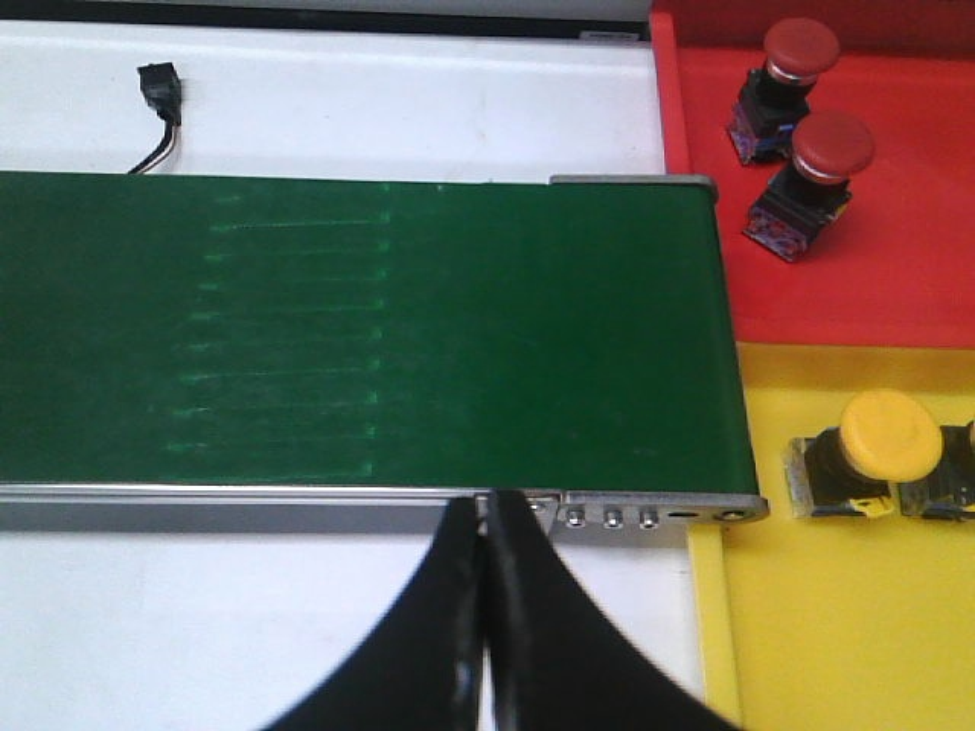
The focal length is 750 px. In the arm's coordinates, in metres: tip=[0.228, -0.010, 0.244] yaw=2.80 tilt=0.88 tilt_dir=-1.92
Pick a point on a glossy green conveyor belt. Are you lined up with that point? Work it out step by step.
Glossy green conveyor belt: pixel (207, 331)
Where the gripper would land, going straight down: (502, 695)
Error right in the picture ≈ -0.119 m
Error up in the picture ≈ 0.133 m
Picture right, in the arm's axes = (cos(yaw), sin(yaw)) = (cos(2.80), sin(2.80)) = (-0.942, 0.335)
Picture up, in the arm's axes = (-sin(yaw), cos(yaw)) = (-0.335, -0.942)
Move = error right · picture right + error up · picture up = -0.119 · (-0.942, 0.335) + 0.133 · (-0.335, -0.942) = (0.068, -0.165) m
Goal = tip + move = (0.228, -0.010) + (0.068, -0.165) = (0.296, -0.175) m
Distance to move = √(0.068² + (-0.165)²) = 0.178 m
Lined up (within 0.02 m)? 0.178 ≥ 0.02, so no
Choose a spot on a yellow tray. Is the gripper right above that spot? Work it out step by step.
Yellow tray: pixel (834, 620)
Where the gripper would land, going straight down: (502, 695)
Error right in the picture ≈ 0.144 m
Error up in the picture ≈ 0.027 m
Picture right, in the arm's axes = (cos(yaw), sin(yaw)) = (cos(2.80), sin(2.80)) = (-0.942, 0.335)
Picture up, in the arm's axes = (-sin(yaw), cos(yaw)) = (-0.335, -0.942)
Move = error right · picture right + error up · picture up = 0.144 · (-0.942, 0.335) + 0.027 · (-0.335, -0.942) = (-0.145, 0.023) m
Goal = tip + move = (0.228, -0.010) + (-0.145, 0.023) = (0.083, 0.013) m
Distance to move = √((-0.145)² + 0.023²) = 0.147 m
Lined up (within 0.02 m)? 0.147 ≥ 0.02, so no
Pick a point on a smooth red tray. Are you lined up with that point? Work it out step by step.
Smooth red tray: pixel (888, 274)
Where the gripper would land, going straight down: (502, 695)
Error right in the picture ≈ 0.214 m
Error up in the picture ≈ 0.204 m
Picture right, in the arm's axes = (cos(yaw), sin(yaw)) = (cos(2.80), sin(2.80)) = (-0.942, 0.335)
Picture up, in the arm's axes = (-sin(yaw), cos(yaw)) = (-0.335, -0.942)
Move = error right · picture right + error up · picture up = 0.214 · (-0.942, 0.335) + 0.204 · (-0.335, -0.942) = (-0.270, -0.120) m
Goal = tip + move = (0.228, -0.010) + (-0.270, -0.120) = (-0.042, -0.130) m
Distance to move = √((-0.270)² + (-0.120)²) = 0.295 m
Lined up (within 0.02 m)? 0.295 ≥ 0.02, so no
